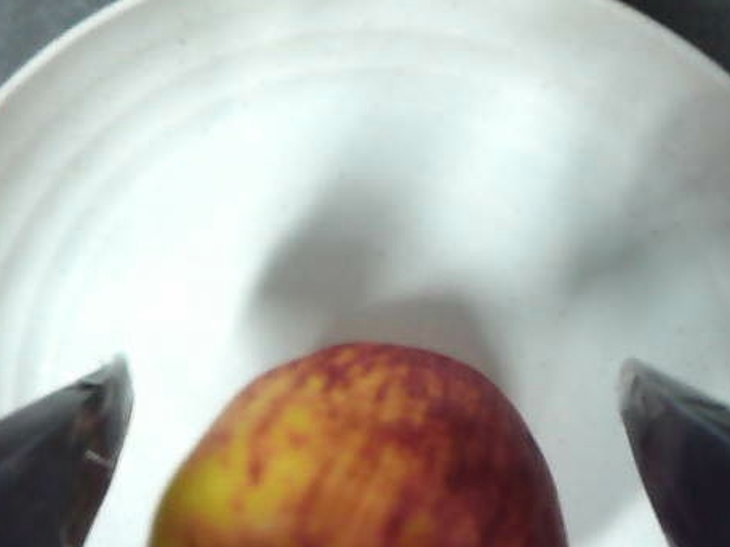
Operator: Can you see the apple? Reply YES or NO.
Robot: YES
